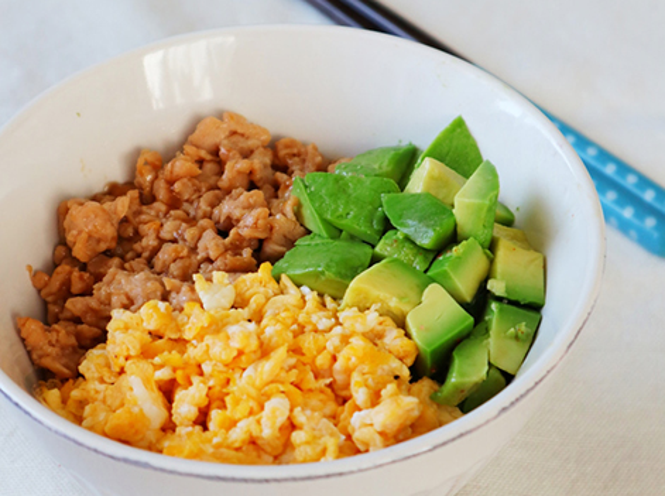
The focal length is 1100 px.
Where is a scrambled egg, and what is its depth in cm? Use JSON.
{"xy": [249, 379], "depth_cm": 22.9}
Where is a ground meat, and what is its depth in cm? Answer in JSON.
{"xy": [167, 232], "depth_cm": 27.6}
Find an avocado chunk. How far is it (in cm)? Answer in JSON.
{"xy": [324, 264], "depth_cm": 25.5}
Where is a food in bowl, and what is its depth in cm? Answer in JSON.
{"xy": [281, 329], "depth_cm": 23.7}
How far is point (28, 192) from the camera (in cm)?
26.5
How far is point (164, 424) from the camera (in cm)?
22.9
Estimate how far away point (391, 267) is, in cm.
25.0
